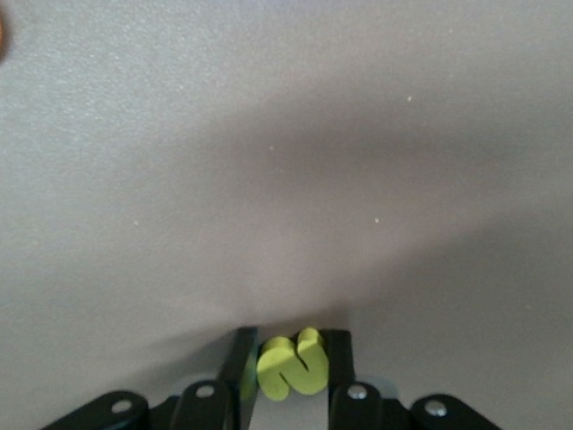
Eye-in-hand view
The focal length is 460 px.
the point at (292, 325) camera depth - 160 mm
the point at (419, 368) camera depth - 164 mm
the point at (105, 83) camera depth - 143 mm
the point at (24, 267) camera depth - 157 mm
